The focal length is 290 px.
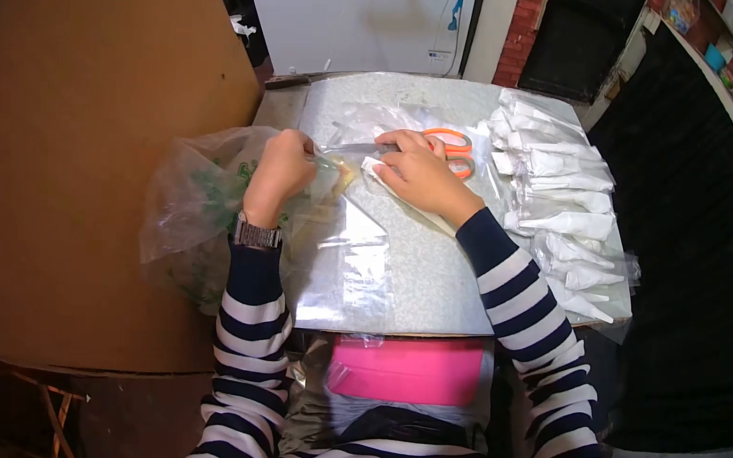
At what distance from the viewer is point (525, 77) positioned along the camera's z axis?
0.923 metres

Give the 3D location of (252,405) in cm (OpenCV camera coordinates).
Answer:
(-11.0, 17.4, 22.9)

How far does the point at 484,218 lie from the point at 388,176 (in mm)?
125

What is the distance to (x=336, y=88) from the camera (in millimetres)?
468

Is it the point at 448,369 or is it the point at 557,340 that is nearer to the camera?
the point at 557,340

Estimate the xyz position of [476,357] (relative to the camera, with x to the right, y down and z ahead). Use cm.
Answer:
(18.0, 21.0, 41.6)

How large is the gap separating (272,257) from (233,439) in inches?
7.20

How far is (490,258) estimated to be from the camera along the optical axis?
28.0 centimetres

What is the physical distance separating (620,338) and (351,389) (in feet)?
1.399

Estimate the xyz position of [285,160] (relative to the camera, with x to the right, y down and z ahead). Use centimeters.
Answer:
(-7.9, -6.6, 27.0)

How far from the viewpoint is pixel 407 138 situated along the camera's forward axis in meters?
0.351

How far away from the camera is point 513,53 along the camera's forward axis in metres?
0.808

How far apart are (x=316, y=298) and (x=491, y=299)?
7.79 inches

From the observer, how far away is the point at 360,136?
398 mm

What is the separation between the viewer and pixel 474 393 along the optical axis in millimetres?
403

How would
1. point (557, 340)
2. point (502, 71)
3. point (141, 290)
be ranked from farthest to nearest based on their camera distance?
point (502, 71), point (557, 340), point (141, 290)

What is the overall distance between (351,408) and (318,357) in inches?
4.09

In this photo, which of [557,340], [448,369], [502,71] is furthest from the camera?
[502,71]

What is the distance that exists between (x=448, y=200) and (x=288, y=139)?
180mm

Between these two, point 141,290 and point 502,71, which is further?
point 502,71

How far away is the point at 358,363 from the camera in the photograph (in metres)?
0.412

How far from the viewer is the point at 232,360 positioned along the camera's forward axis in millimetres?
259

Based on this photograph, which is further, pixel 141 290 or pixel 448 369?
pixel 448 369
